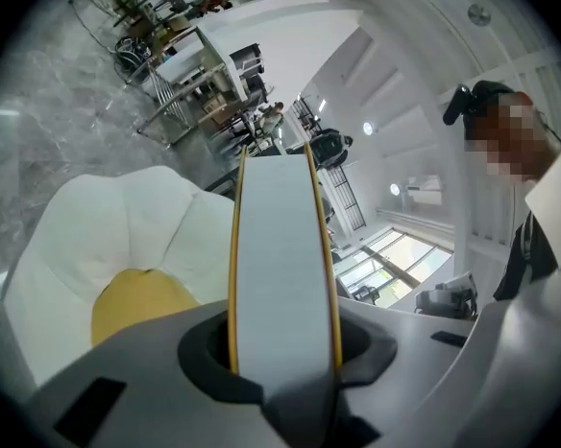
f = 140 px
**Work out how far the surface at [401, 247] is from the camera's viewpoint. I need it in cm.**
521.7 centimeters

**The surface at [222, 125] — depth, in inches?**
86.3 inches

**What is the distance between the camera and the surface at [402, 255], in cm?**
479.6 centimeters

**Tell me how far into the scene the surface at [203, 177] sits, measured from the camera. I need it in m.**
1.228 meters

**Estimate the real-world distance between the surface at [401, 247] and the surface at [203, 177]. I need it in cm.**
737.0 centimeters

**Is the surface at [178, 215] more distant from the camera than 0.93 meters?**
No

